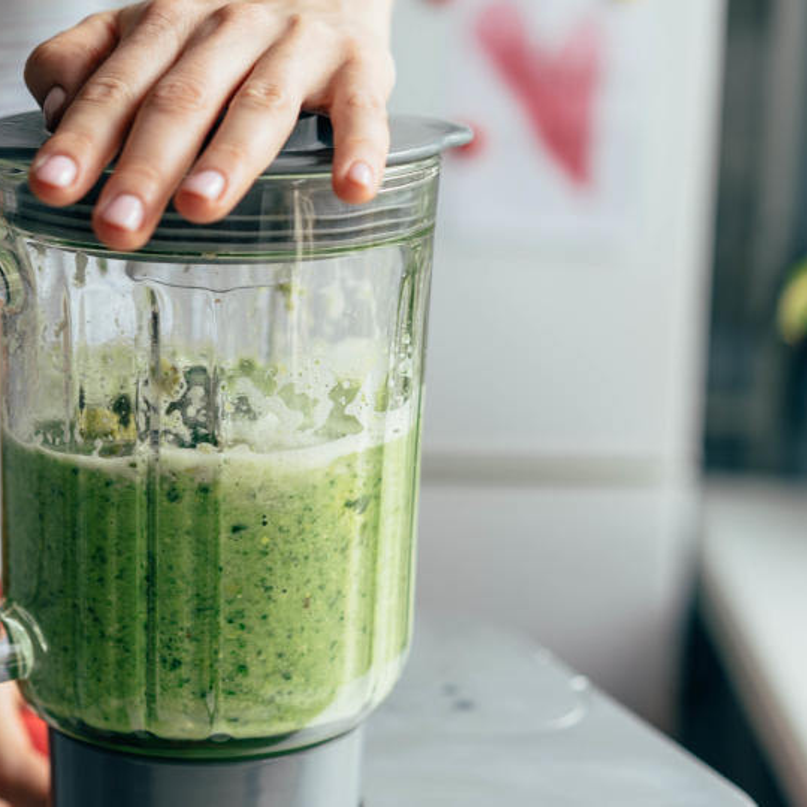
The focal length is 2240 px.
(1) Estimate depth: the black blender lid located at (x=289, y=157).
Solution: As far as I can tell, the black blender lid located at (x=289, y=157) is 637 mm from the camera.
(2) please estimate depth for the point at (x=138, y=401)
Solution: The point at (x=138, y=401) sits 668 mm from the camera.
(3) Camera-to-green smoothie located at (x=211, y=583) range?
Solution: From where the picture was taken, the green smoothie located at (x=211, y=583) is about 668 mm away.
